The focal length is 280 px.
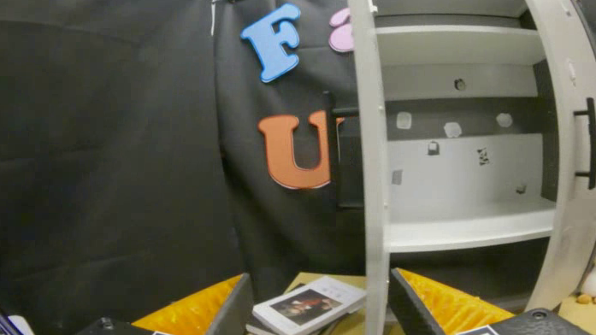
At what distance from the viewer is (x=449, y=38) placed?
0.421 metres

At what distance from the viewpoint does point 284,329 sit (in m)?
0.528

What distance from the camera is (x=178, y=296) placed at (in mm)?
801

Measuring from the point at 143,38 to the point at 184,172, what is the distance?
20.53 inches

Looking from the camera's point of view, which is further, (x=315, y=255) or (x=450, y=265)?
(x=315, y=255)

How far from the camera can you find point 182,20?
78.4 centimetres

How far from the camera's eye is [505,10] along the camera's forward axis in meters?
0.442

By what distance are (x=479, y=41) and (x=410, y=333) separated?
1.926 ft

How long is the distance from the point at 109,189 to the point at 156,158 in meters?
0.191

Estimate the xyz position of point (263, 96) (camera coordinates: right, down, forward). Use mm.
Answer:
(-135, -309, 1012)

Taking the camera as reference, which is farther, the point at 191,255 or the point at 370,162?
the point at 191,255

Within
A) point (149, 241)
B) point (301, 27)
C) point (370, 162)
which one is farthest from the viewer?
point (301, 27)

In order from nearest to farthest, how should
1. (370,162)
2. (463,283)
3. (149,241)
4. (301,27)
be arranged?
(370,162) → (463,283) → (149,241) → (301,27)

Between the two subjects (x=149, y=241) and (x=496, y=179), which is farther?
(x=149, y=241)

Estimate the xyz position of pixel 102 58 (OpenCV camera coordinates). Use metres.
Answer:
(-0.558, -0.330, 0.559)

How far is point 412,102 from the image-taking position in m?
0.634

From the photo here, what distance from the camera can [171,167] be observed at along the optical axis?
2.694 ft

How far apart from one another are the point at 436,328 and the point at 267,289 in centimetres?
119.0

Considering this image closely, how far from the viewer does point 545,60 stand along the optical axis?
0.421 meters

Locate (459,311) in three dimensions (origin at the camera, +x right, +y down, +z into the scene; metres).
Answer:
(0.067, 0.072, 0.087)

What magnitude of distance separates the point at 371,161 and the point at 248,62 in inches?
37.88

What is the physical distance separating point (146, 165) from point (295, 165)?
525mm

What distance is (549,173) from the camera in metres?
0.484
